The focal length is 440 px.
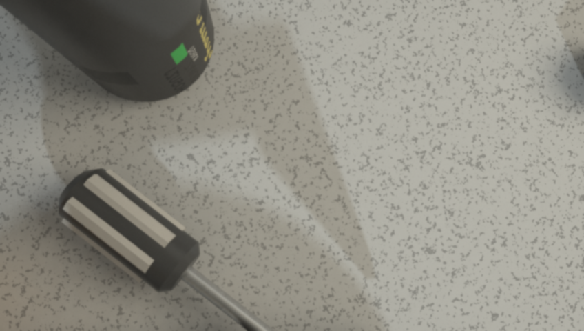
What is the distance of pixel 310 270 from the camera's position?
17.2 cm

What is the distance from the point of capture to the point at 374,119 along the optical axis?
0.181 m

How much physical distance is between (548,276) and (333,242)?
8.8 cm

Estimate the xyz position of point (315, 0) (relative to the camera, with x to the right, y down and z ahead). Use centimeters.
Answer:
(1.0, -6.9, 18.6)

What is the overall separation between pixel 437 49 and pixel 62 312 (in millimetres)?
181

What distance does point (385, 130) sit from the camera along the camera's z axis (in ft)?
0.594

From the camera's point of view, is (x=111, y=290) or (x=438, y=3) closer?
(x=111, y=290)

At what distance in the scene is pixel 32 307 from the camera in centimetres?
16.5

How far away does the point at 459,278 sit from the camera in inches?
6.91

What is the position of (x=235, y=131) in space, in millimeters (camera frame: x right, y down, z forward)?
(-22, -14, 177)

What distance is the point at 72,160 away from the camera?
17.2cm

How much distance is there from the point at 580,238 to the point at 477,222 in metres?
0.043

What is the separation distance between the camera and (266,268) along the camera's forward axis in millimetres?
171

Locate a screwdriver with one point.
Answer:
(142, 238)

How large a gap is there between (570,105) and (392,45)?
0.080m

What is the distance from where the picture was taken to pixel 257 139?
177mm
